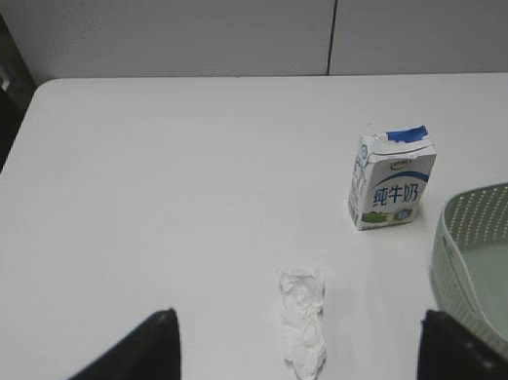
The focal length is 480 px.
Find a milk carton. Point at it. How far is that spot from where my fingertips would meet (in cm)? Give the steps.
Where the fingertips would meet: at (297, 344), depth ~ 12.0 cm
Milk carton: at (393, 165), depth ~ 43.9 cm
Ahead = object depth - fingertip depth = 43.9 - 12.0 = 31.9 cm
Right of the fingertips ~ 9.4 cm
Down from the fingertips ~ -8.0 cm
Straight-line distance = sqrt(ahead**2 + right**2 + down**2) = sqrt(31.9**2 + 9.4**2 + (-8.0)**2) = 34.2 cm
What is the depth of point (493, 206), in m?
0.445
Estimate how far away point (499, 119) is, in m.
0.604
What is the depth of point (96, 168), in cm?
54.3
